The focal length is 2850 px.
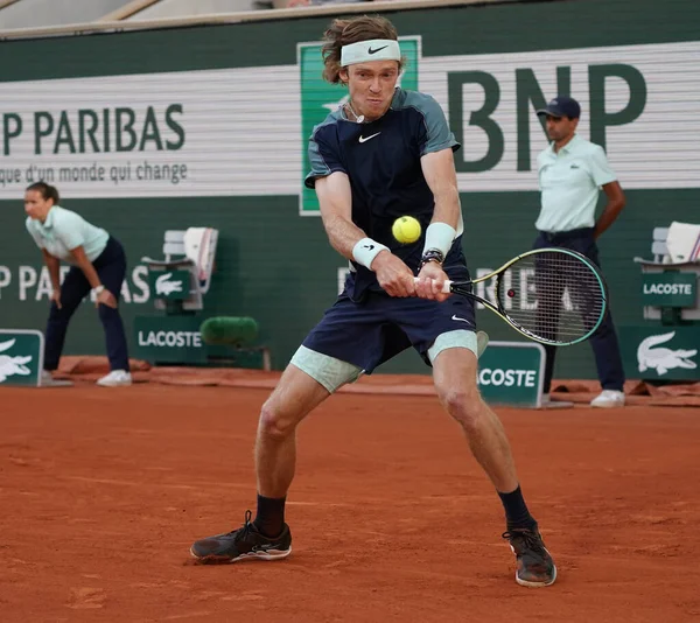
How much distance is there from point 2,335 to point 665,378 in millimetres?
5919

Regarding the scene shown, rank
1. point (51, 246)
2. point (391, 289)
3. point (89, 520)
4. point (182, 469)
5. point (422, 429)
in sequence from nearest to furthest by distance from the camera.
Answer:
point (391, 289) → point (89, 520) → point (182, 469) → point (422, 429) → point (51, 246)

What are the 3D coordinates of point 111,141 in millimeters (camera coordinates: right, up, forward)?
(-2249, 1600, 26844)

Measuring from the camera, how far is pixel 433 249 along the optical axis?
9.46 m

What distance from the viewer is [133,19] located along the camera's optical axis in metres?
28.0

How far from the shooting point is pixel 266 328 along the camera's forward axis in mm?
25609

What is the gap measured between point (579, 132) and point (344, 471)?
8.34 m

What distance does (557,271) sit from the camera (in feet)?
41.4

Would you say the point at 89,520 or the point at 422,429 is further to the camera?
the point at 422,429

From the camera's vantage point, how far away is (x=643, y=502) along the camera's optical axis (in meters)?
12.9

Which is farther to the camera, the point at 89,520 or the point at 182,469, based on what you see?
the point at 182,469

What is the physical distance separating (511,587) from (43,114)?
60.5 ft

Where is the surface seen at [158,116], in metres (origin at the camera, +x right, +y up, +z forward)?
(-1.78, 1.81, 26.34)

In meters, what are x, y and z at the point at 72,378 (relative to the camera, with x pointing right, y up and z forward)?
(-2.49, -0.60, 25.62)

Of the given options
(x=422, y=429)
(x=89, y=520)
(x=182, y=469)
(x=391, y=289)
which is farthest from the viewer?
(x=422, y=429)

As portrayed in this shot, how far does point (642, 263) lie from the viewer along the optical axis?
21625 mm

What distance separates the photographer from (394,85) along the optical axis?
10.0 metres

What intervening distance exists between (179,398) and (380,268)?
13.3m

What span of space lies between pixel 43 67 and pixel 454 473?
13.4 meters

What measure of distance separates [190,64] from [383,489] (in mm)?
12571

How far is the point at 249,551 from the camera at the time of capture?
1056cm

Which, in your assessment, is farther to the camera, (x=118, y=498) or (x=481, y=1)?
(x=481, y=1)

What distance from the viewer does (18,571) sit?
10242 millimetres
